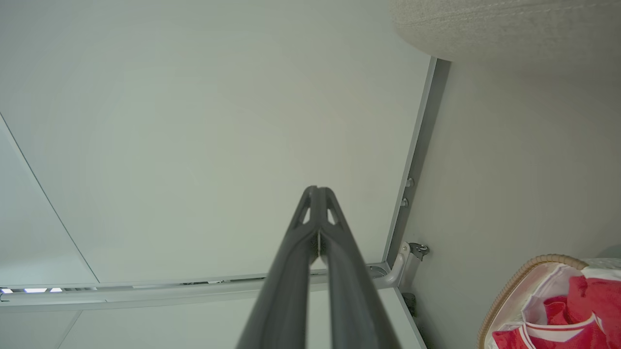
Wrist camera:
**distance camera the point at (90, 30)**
0.523 m.

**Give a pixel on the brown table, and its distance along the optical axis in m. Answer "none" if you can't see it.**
none

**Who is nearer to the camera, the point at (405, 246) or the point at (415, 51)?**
The point at (415, 51).

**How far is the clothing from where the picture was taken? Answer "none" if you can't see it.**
0.338 m.

